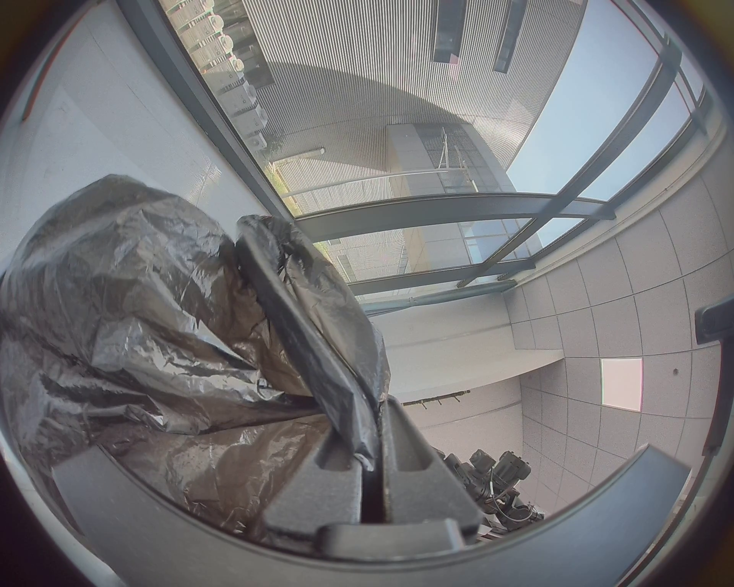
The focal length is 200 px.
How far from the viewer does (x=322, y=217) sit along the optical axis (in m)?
1.062

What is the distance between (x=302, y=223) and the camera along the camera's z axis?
106.3 cm
